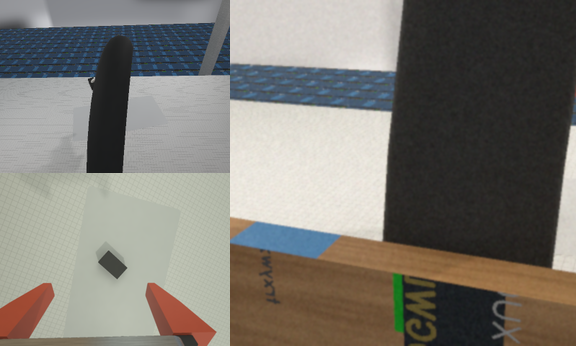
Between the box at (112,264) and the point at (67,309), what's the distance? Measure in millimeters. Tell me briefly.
164 mm
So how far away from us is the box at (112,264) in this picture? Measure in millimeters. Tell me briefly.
Roughly 254 mm.
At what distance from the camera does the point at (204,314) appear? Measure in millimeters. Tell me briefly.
Around 327 mm.
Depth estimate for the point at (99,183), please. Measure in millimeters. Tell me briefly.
I'd estimate 258 mm.
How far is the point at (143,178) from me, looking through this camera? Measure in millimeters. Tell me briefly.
The point at (143,178) sits about 269 mm away.
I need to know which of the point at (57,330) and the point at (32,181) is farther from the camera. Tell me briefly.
The more distant is the point at (57,330).
